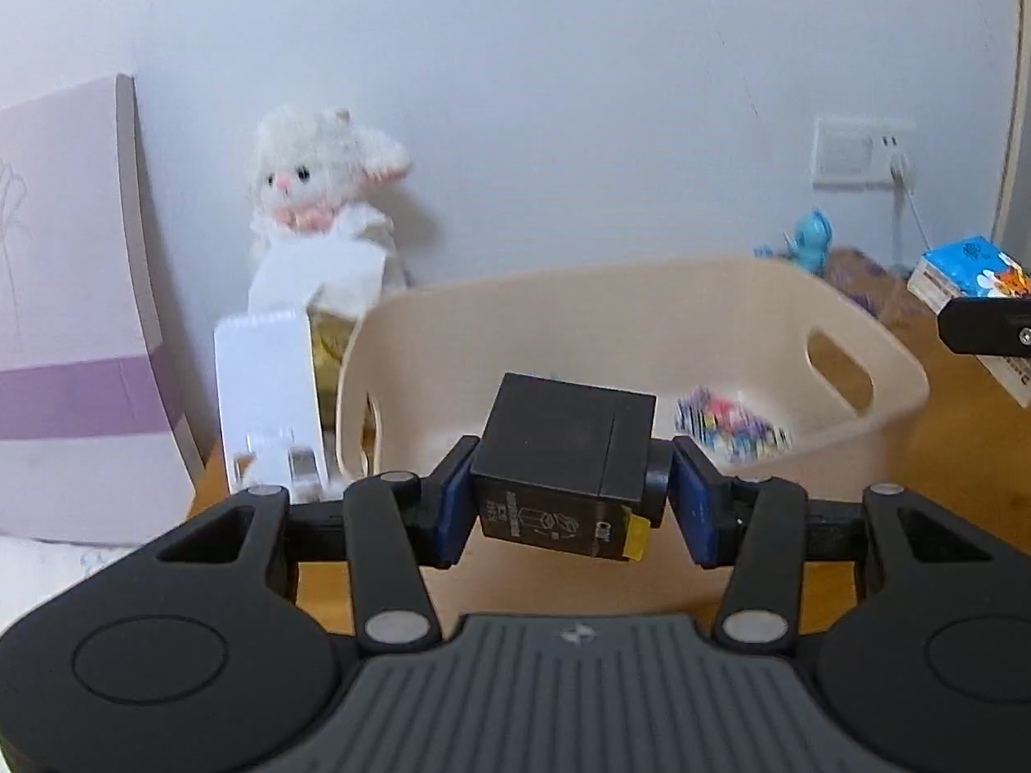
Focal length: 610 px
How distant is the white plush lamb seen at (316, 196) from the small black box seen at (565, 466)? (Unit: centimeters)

45.1 centimeters.

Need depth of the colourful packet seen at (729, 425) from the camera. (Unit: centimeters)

40.6 centimeters.

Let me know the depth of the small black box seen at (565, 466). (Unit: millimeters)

130 millimeters.

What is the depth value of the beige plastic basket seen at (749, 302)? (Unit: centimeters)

43.9 centimeters.

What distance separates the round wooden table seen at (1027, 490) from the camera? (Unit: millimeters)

346 millimeters.

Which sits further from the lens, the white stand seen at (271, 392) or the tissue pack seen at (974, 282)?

The white stand.

